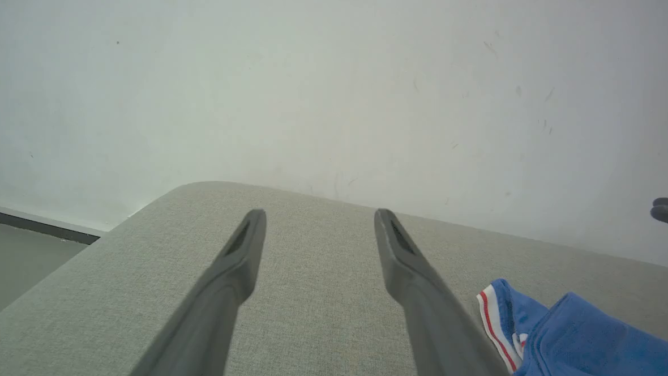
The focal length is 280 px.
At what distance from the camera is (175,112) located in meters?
0.642

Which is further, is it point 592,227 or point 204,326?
point 592,227

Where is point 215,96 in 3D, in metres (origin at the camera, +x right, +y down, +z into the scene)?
(-0.263, -0.203, 0.617)

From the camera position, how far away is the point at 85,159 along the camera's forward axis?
71.8cm

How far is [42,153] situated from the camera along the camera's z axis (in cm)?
72.3

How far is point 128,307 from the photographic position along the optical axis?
24.2cm

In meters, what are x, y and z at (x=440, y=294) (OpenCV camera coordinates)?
(0.026, 0.026, 0.067)

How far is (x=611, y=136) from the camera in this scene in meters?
0.564

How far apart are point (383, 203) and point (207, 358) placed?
63.6 cm

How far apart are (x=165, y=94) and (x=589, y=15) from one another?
0.863 metres

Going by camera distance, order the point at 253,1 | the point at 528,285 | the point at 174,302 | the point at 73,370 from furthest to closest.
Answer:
the point at 253,1 > the point at 528,285 > the point at 174,302 > the point at 73,370

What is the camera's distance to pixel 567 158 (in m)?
0.592

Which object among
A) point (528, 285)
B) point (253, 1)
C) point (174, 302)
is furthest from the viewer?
point (253, 1)

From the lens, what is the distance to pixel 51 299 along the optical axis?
24.2cm

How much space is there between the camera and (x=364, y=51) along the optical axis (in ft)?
1.815

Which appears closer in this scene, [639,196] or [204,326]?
[204,326]

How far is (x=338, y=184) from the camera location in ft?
2.209

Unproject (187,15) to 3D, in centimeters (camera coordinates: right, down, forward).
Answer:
(-29.7, -34.9, 55.7)

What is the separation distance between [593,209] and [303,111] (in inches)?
27.78

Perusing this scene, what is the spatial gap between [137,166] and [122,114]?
133 mm

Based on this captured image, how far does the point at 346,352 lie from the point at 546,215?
0.650m

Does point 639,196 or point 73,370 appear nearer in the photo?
point 73,370

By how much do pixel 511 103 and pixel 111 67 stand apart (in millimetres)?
868
